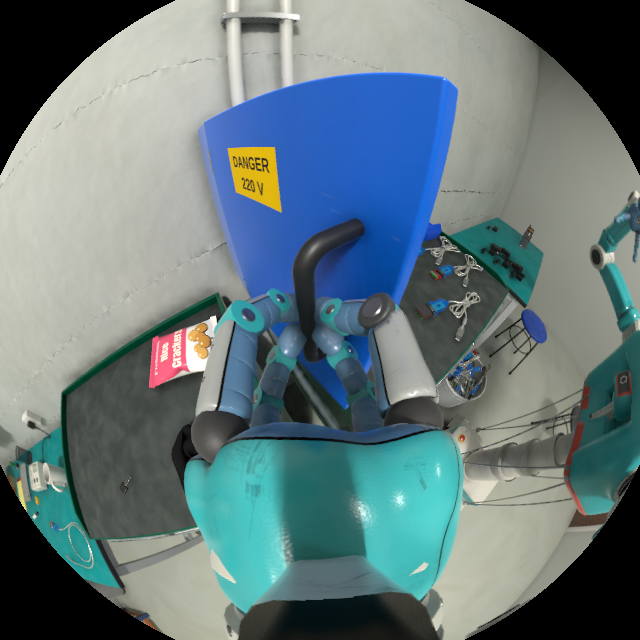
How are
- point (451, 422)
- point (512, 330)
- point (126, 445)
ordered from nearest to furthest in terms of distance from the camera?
point (126, 445), point (451, 422), point (512, 330)

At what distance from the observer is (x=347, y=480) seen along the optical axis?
26 mm

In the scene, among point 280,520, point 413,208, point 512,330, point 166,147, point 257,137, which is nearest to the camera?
point 280,520

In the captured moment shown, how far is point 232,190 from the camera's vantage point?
18.5 centimetres

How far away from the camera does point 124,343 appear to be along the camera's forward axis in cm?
41.1

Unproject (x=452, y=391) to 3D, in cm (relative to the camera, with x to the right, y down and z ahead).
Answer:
(71.7, 38.7, 94.4)

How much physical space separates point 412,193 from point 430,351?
1.348 feet

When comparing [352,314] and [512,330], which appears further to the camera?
[512,330]

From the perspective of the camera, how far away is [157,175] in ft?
0.787

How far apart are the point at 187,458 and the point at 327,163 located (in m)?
0.433

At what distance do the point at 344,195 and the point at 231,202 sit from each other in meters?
0.182

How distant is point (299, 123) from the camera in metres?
0.075

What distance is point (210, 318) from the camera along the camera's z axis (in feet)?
1.414

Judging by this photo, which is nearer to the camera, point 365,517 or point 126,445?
point 365,517

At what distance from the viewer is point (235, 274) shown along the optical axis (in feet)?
1.695

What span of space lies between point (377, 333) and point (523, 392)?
203.9 cm

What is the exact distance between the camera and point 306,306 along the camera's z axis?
0.338ft

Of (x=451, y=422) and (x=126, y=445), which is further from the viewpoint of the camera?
(x=451, y=422)

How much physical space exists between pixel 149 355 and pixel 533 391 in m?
2.415

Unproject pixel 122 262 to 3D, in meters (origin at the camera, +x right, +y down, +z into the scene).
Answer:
(-0.420, -0.122, 0.298)

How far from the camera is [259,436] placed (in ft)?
0.100

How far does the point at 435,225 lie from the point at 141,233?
0.851 metres

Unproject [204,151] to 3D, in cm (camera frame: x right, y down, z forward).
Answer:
(-18.7, -27.3, 22.9)
